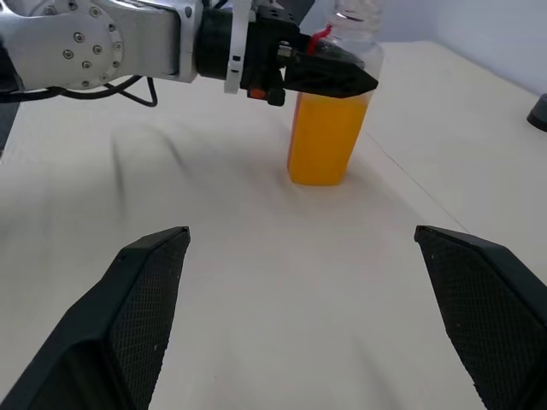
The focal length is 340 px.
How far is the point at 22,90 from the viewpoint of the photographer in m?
0.216

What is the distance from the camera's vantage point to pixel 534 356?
5.9cm

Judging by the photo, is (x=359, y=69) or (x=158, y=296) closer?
(x=158, y=296)

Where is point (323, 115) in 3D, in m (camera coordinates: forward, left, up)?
(0.274, -0.045, 0.072)

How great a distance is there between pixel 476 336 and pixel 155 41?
9.65 inches

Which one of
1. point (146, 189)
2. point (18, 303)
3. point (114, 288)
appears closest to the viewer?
point (114, 288)

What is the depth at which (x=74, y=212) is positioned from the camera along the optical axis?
28.7 centimetres

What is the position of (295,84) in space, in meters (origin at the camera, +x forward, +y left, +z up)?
(0.245, -0.020, 0.088)

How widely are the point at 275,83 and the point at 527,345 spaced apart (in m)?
0.229

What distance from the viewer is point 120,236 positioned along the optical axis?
27.4 centimetres

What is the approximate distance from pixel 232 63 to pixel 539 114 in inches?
19.62

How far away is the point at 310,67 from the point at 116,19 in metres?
0.132

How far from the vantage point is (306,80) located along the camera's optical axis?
243 millimetres

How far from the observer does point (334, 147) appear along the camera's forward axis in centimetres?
29.8

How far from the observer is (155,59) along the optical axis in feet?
0.784

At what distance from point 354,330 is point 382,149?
25.2 cm

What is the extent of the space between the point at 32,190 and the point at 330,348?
28.6cm

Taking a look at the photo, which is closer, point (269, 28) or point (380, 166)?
point (269, 28)

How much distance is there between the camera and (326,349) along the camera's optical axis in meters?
0.220

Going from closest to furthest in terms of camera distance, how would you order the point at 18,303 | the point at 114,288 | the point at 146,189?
the point at 114,288 < the point at 18,303 < the point at 146,189

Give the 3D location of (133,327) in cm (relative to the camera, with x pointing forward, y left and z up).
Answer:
(6.4, 2.6, -2.4)

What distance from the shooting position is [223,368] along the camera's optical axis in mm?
204

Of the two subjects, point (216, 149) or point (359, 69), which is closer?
point (359, 69)
